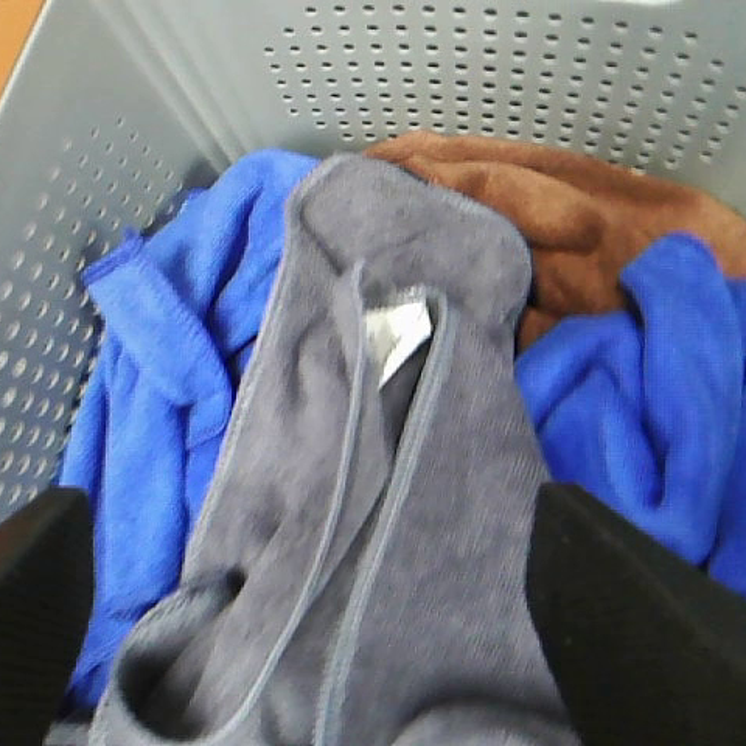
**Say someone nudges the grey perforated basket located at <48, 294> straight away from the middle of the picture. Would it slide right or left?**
left

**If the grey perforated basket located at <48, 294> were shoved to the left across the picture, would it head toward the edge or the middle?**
the edge

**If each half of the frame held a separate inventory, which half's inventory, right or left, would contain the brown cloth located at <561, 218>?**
right

